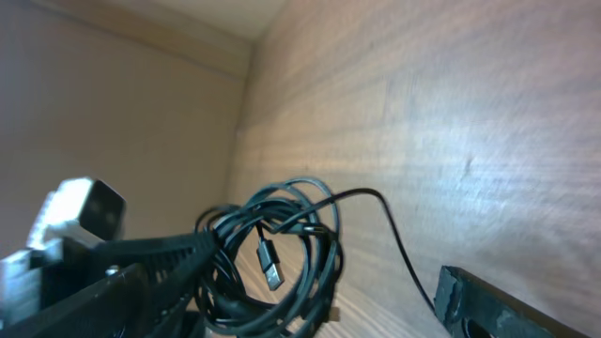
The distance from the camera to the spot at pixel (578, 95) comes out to 17 centimetres.
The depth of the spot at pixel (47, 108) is 70 centimetres.
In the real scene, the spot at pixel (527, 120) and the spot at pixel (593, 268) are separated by 9 centimetres, point to point.
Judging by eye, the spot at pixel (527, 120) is 19 centimetres from the camera.
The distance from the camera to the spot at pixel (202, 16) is 79 centimetres.
